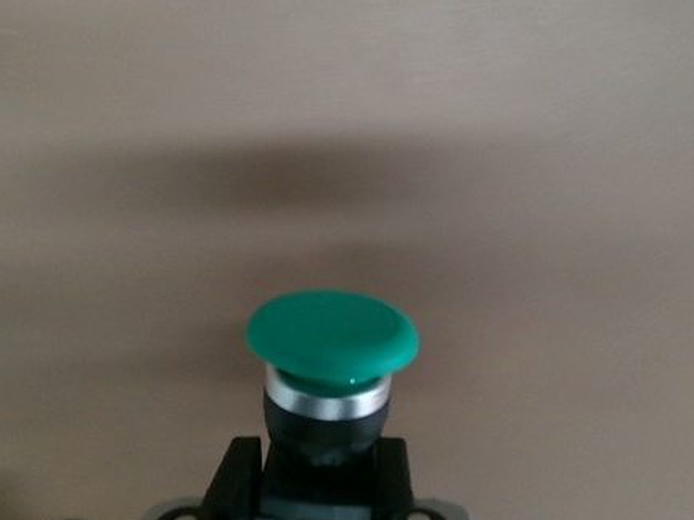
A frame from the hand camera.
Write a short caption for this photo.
Green push button against a beige surface

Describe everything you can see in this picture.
A round green mushroom-shaped push button with a silver ring and a black base stands near the bottom of the view. Black parts, probably the gripper's, show at the bottom edge. Behind it is a plain beige-brown surface with soft, blurry shadows.

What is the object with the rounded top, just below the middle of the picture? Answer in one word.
Button

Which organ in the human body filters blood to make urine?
The kidney

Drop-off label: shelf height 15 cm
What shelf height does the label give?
15 cm

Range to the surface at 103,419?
Roughly 30.8 cm.

